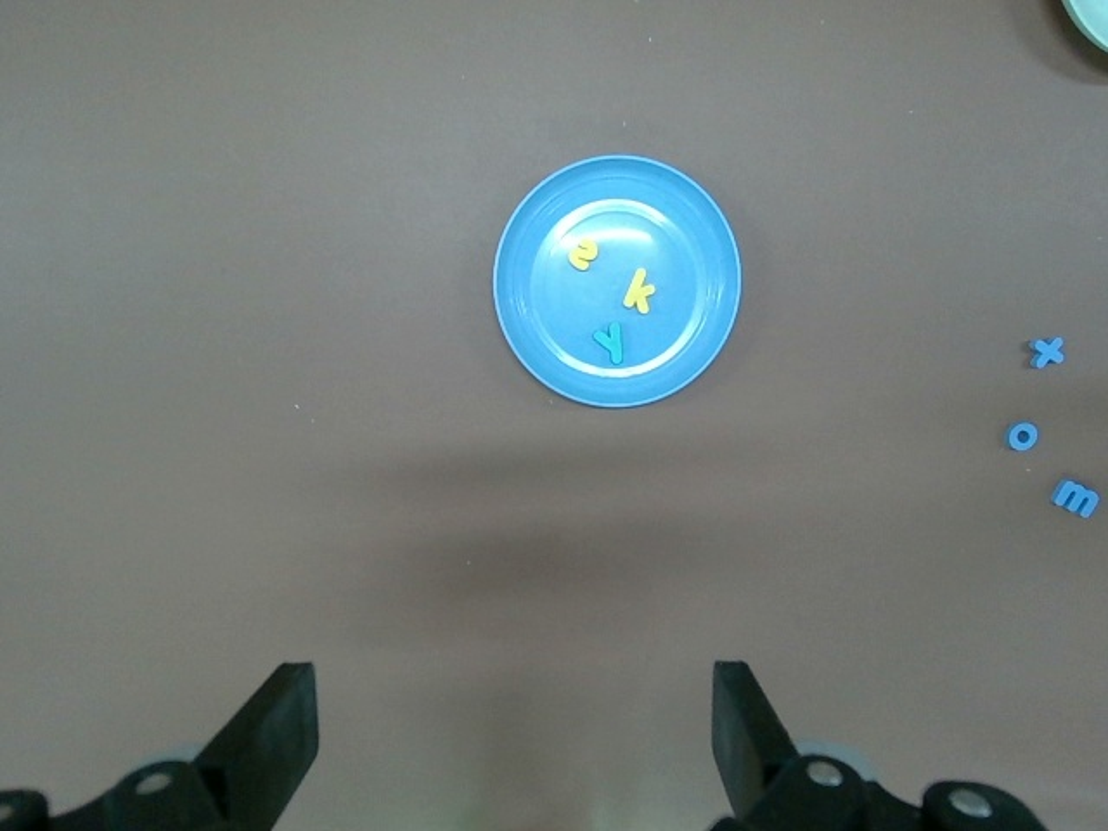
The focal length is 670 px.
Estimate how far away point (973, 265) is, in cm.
56.0
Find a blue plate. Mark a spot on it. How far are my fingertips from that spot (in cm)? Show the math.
Where the fingertips would meet: pixel (517, 676), depth ≈ 16.4 cm
Blue plate: pixel (617, 272), depth ≈ 55.0 cm
Ahead = object depth - fingertip depth = 55.0 - 16.4 = 38.6 cm
Right of the fingertips ≈ 5.8 cm
Down from the fingertips ≈ -18.5 cm
Distance = √(ahead² + right² + down²) = √(38.6² + 5.8² + (-18.5)²) = 43.2 cm
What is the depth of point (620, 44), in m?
0.527
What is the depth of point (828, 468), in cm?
59.0
